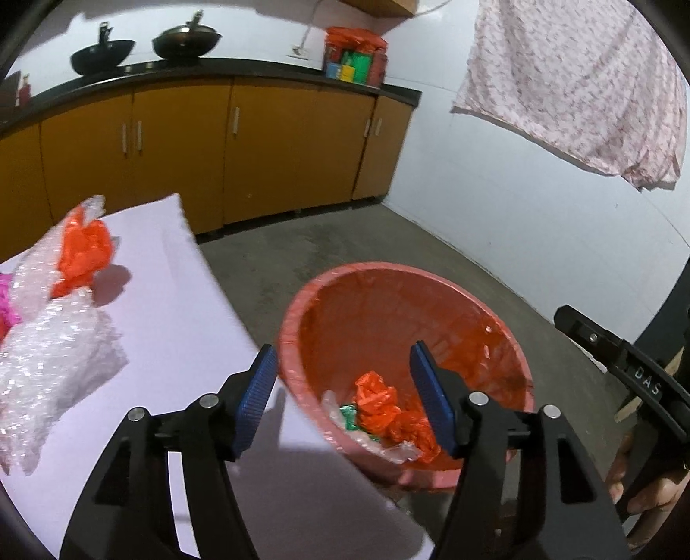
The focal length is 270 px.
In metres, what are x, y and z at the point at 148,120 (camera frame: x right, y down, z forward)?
(-0.669, -0.546, 0.596)

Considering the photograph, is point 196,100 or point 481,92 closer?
point 196,100

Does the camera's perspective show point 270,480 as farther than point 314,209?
No

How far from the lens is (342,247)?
1.29 meters

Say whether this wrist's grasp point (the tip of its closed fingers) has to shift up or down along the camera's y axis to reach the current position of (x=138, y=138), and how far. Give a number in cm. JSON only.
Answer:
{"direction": "up", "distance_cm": 52.2}

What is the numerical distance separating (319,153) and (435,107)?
809mm

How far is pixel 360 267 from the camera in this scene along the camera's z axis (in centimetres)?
33.0

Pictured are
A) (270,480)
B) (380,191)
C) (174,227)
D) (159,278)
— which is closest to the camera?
(270,480)

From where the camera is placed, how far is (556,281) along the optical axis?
3.671ft

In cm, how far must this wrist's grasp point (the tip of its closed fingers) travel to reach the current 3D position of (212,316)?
13.3

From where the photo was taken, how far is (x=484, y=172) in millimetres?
1253

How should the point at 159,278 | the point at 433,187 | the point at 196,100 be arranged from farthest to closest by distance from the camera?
the point at 433,187 → the point at 196,100 → the point at 159,278

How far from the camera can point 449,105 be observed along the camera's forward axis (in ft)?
4.07

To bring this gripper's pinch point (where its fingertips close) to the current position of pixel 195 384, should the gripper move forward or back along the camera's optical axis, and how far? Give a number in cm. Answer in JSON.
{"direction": "forward", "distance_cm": 3.1}

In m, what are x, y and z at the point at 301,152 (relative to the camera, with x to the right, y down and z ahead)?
(-0.203, -0.603, 1.142)

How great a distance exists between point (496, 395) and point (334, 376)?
0.23m

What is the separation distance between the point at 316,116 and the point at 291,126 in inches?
5.43

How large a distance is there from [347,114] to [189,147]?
0.78 m

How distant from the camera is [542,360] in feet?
3.11

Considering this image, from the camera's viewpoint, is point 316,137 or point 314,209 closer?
point 316,137

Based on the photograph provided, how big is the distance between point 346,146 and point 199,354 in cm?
136.0

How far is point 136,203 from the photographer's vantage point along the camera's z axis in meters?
0.74

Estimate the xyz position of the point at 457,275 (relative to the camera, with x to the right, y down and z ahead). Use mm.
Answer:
(606, -26, 1335)

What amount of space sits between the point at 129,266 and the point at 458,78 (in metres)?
1.74

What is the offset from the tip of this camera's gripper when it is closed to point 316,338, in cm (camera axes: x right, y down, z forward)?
(-3.3, 3.4, 17.6)

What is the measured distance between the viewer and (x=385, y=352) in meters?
0.40

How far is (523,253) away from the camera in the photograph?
123.4 centimetres
